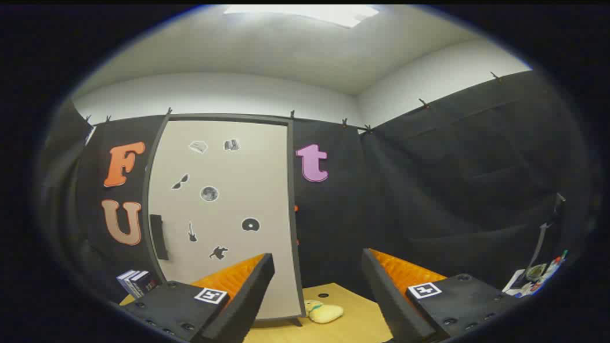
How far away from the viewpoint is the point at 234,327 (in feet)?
0.20

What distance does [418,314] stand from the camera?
52 millimetres

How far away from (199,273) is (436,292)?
1.476 ft

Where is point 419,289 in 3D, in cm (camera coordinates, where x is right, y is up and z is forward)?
(5.8, -5.8, 6.8)

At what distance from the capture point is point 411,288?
0.07 meters

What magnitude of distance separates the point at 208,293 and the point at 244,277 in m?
0.04

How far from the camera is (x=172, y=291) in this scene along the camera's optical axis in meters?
0.06

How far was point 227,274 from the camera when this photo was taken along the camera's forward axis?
104mm

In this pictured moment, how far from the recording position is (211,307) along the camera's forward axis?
6.1 cm

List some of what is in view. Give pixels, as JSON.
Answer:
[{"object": "yellow plush toy", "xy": [324, 312]}]

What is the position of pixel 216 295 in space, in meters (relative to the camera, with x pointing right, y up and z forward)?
(-0.044, -0.061, 0.072)

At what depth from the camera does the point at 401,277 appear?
91 mm

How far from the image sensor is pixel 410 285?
8.0cm

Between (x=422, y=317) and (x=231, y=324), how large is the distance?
0.08 m
